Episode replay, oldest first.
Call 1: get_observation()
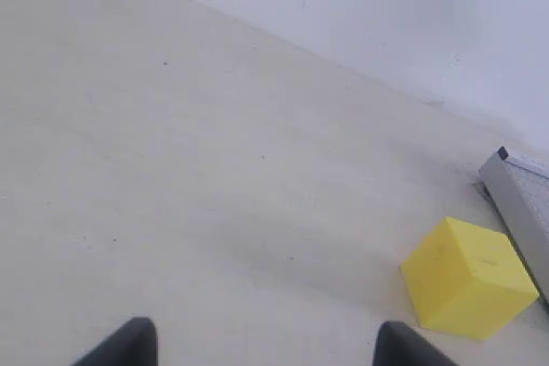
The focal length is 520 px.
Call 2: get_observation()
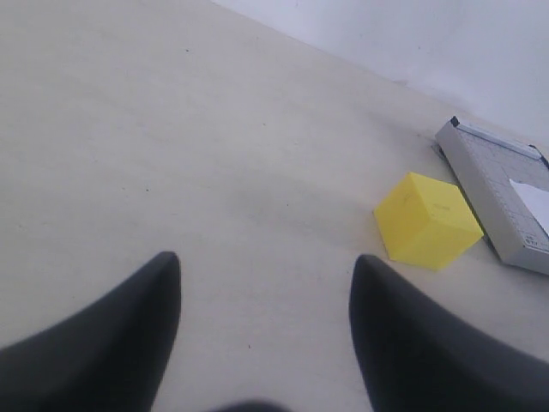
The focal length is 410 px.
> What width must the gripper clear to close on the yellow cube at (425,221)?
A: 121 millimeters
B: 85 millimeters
B
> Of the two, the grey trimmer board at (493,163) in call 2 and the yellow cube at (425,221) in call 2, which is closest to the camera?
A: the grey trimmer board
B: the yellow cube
B
